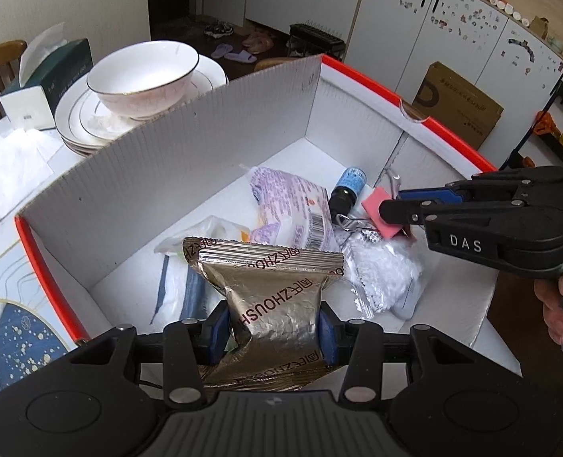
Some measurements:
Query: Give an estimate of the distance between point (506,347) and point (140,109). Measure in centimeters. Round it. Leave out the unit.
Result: 44
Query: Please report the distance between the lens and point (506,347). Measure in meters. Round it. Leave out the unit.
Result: 0.23
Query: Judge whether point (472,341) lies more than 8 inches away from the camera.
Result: no
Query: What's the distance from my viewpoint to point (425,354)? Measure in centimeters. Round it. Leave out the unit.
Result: 7
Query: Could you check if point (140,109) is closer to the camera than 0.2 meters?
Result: no
